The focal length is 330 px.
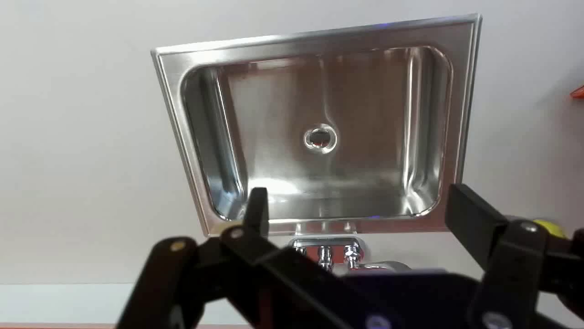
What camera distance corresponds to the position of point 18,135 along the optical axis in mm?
635

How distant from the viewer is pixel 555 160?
1.732 ft

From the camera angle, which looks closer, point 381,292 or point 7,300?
point 381,292

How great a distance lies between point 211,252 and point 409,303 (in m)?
0.064

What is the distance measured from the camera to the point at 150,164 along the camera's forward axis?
62.6cm

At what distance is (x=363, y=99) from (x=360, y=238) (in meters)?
0.264

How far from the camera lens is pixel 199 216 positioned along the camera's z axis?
0.626 metres

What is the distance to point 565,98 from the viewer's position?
48.6 centimetres

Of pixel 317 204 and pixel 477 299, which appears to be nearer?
pixel 477 299

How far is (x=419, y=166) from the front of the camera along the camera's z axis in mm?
572

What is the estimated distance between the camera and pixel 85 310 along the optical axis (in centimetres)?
76.7

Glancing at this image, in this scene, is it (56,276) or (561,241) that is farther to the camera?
(56,276)

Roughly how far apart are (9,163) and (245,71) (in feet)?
1.714

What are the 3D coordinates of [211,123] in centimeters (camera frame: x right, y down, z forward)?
(-14.8, -7.6, 59.7)

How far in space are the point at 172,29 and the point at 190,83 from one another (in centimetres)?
8.4

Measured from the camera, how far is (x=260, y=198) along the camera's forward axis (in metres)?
0.143

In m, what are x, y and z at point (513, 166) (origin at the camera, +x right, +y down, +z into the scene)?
(0.353, 0.001, 0.540)
